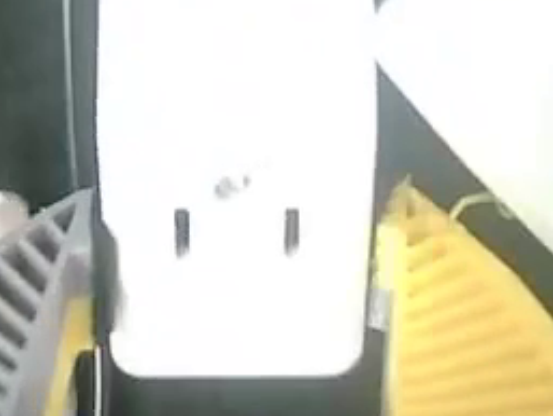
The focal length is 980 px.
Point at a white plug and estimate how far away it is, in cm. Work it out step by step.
Location: (237, 22)
Edges: (97, 126), (373, 126)
Size in pixels = 373 - 97 = 276 px
Real size ≈ 2.9 cm
Distance from the camera = focal length × real size / size in pixels = 980 × 2.9 / 276 = 10.3 cm
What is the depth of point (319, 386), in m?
0.13
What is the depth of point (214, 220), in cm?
10.6
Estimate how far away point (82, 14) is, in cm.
11.5
